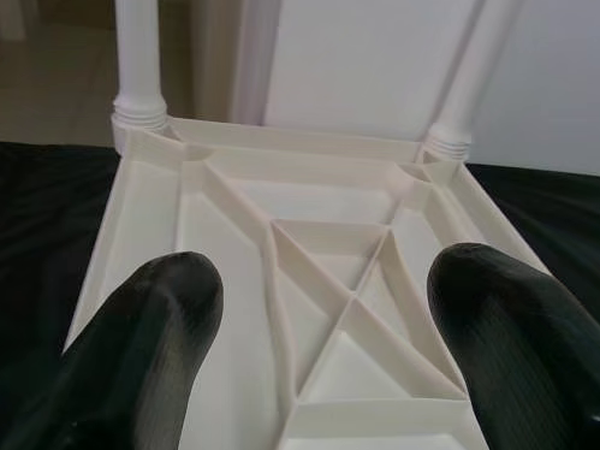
**Question:** What's the distance between the spot at pixel (104, 254) and the spot at pixel (280, 386)? [mm]
**Answer:** 131 mm

**Question:** What's the camera's distance to the spot at pixel (398, 388)? [mm]
**Answer:** 244 mm

**Question:** How far does the spot at pixel (515, 248) lie from the point of view of this shot? [mm]
**Answer:** 339 mm

**Question:** Give the depth of the spot at pixel (401, 445) relative to the camera. [mm]
**Answer:** 216 mm

